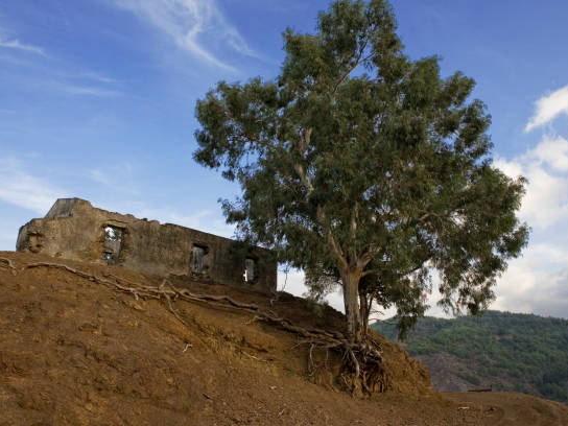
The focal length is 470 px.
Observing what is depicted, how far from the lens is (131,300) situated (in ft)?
34.3

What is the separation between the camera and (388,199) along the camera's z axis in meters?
12.3

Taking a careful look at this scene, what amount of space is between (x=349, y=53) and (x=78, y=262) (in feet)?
34.9

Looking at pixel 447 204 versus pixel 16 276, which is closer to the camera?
pixel 16 276

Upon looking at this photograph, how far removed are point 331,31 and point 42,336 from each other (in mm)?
12656

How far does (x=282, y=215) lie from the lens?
14.0 m

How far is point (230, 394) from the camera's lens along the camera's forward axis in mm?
8721

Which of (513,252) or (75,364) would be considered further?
(513,252)

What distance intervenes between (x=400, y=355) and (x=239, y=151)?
28.2 feet

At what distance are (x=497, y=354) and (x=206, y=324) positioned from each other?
60695mm

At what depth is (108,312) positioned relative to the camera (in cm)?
937

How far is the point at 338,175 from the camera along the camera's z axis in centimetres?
1187

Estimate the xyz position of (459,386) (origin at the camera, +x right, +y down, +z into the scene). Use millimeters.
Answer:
(18783, 18547, 49643)

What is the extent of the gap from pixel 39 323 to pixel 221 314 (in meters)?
4.96

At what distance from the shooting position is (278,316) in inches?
522

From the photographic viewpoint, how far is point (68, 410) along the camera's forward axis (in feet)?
20.4

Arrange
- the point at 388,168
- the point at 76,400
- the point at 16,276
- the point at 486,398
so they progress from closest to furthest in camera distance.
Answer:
the point at 76,400 < the point at 16,276 < the point at 388,168 < the point at 486,398

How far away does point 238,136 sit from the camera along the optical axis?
53.0 feet

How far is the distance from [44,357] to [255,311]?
642 centimetres

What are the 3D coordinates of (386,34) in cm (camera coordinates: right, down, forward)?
(343, -593, 1551)

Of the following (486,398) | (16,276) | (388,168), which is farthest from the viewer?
(486,398)

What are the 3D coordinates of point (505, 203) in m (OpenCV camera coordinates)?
(6.26, -0.28, 13.11)

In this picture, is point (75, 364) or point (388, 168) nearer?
point (75, 364)
